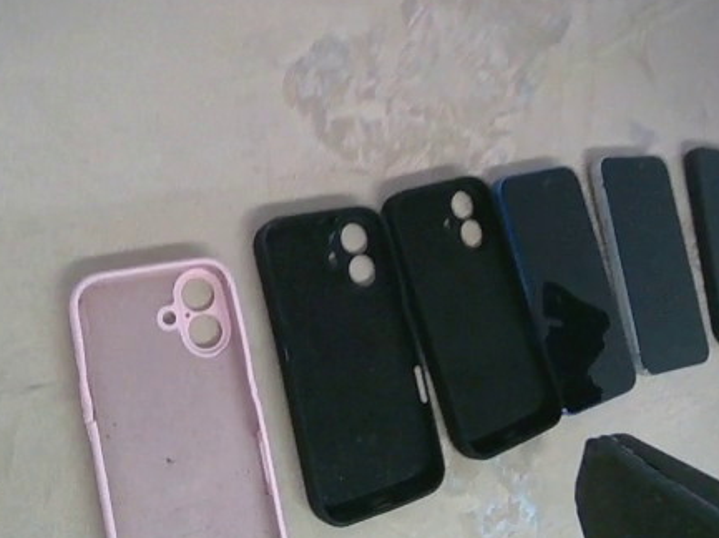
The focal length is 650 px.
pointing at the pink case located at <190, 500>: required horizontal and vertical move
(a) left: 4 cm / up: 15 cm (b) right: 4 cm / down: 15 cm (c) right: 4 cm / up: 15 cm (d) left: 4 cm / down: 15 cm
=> d
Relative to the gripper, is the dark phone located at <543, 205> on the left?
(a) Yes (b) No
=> b
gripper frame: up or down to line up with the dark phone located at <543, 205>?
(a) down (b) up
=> a
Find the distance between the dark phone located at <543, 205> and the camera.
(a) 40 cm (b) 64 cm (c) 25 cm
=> a
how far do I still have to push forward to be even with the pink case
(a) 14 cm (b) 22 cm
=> a
